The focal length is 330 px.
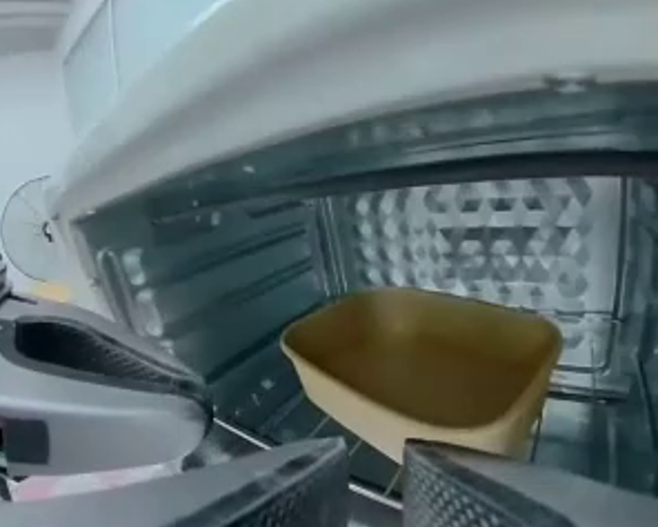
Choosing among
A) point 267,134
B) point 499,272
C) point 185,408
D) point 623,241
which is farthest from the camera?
point 499,272

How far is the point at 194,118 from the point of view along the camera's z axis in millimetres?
75

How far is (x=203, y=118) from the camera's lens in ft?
0.24

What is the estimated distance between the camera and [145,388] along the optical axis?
0.401 feet

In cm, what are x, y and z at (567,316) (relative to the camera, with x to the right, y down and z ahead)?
(20.7, 4.6, 24.5)

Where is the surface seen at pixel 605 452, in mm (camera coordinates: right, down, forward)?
(205, 144, 178)

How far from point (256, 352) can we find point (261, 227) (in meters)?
0.12

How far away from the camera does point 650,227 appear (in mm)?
152

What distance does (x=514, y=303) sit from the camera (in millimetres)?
273

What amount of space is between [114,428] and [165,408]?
20 mm

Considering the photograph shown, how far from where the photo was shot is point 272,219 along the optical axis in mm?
326

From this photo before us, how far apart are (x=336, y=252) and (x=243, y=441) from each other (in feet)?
0.71

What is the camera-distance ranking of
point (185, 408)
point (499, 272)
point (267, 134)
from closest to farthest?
point (267, 134), point (185, 408), point (499, 272)

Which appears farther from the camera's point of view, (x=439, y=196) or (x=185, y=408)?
(x=439, y=196)

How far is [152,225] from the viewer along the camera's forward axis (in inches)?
9.33

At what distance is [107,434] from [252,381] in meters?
0.21

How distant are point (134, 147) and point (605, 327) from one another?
0.33m

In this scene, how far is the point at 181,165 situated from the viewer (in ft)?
0.30

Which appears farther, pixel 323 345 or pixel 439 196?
pixel 439 196

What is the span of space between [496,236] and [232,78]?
0.27 meters

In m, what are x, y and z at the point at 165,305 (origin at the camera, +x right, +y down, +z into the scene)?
(-0.125, 0.031, 0.248)

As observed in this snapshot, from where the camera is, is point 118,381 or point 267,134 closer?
point 267,134

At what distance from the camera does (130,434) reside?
0.11 metres
